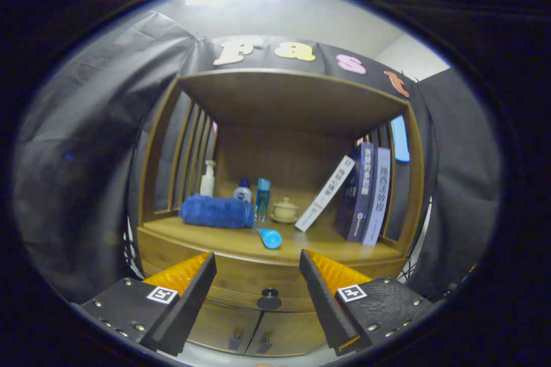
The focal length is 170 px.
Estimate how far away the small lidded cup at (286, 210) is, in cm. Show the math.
True span ~ 7.4 cm
Edge pixels: (272, 208), (297, 212)
Span in the image = sqrt((297 - 272)**2 + (212 - 208)**2) = 25 px
Depth = focal length * true span / span in the image = 170 * 7.4 / 25 = 50.3 cm
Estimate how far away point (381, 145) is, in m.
0.360
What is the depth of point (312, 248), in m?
0.290
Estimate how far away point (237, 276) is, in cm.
23.1
